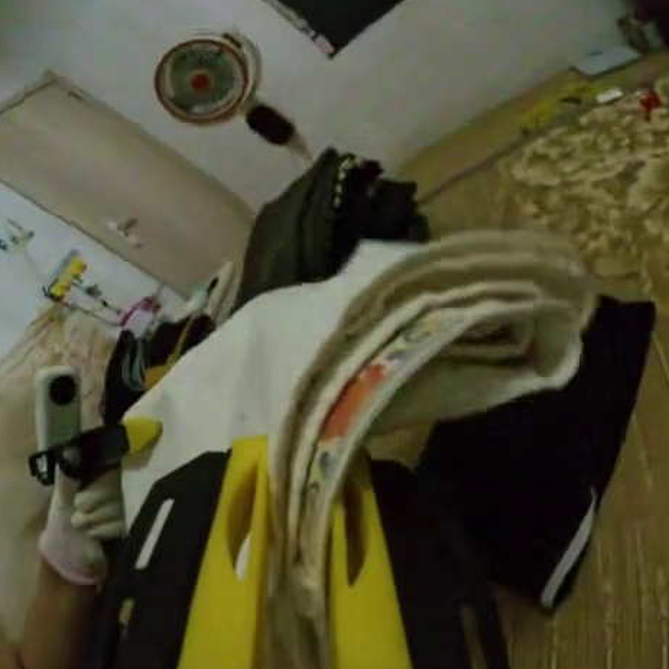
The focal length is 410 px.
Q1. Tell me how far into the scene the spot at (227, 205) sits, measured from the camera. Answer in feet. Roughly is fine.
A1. 11

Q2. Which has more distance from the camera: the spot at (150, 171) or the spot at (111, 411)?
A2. spot at (150, 171)

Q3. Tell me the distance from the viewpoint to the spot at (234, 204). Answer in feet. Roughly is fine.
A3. 11

